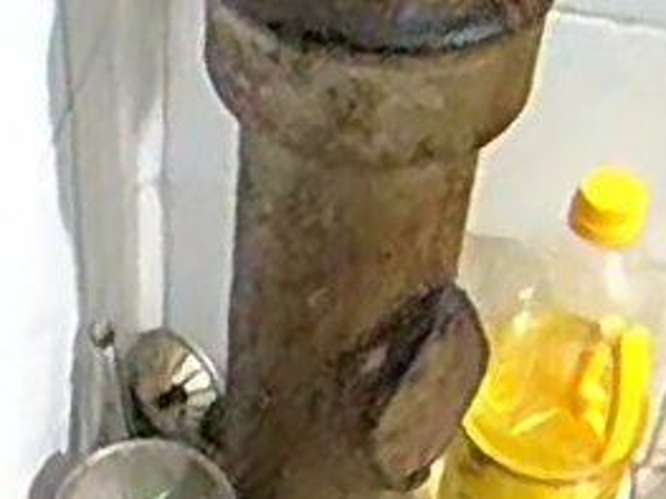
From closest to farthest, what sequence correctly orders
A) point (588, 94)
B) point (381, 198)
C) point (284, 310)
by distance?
point (381, 198) < point (284, 310) < point (588, 94)

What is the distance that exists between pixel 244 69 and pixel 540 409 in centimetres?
35.1

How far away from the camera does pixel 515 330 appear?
87.3 centimetres

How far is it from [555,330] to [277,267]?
24.2cm

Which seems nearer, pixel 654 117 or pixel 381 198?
pixel 381 198

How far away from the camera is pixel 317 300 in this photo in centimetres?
69.4

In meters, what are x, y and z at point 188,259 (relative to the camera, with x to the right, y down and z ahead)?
(-0.088, 0.006, 0.969)

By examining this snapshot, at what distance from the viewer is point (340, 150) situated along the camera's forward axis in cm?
61.1

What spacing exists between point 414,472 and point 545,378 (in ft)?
0.442

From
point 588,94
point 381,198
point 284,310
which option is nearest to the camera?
point 381,198

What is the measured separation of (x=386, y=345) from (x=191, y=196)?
0.864 feet

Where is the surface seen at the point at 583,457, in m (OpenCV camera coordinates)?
(0.137, 0.113, 0.864)

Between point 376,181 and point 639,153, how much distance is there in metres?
0.262

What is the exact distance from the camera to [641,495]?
3.327 ft

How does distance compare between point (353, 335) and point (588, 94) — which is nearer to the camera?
point (353, 335)

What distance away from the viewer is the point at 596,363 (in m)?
0.834

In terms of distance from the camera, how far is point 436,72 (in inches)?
22.98

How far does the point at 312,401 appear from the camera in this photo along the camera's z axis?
2.428 ft

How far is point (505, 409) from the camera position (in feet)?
2.917

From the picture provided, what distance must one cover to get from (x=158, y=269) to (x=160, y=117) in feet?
0.368

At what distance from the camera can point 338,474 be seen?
772mm

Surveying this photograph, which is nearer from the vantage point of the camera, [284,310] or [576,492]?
[284,310]

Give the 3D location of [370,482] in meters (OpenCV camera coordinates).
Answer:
(0.019, 0.114, 0.774)
